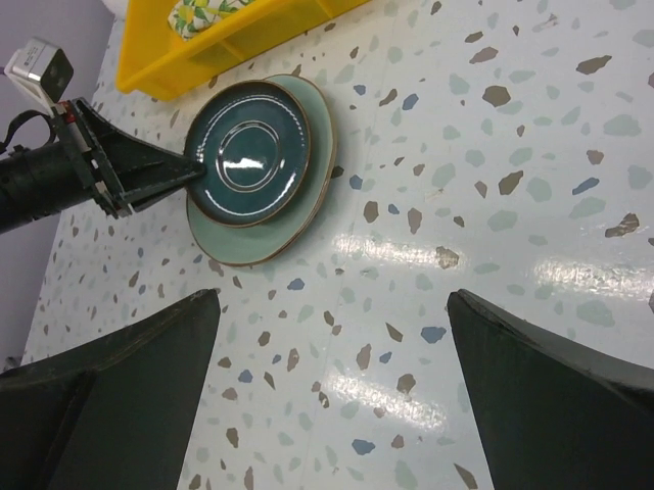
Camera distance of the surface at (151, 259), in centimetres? That's 50.5 centimetres.
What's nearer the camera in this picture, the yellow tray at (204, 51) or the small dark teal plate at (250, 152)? Pretty sure it's the small dark teal plate.
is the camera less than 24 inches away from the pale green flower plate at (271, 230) yes
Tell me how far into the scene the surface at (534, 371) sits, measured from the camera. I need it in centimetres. Roughly 8.6 centimetres from the viewpoint.
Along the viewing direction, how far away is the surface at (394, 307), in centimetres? It's roughly 31.2 centimetres from the lens.
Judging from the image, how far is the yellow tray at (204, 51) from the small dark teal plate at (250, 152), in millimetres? Straight line: 160 millimetres.
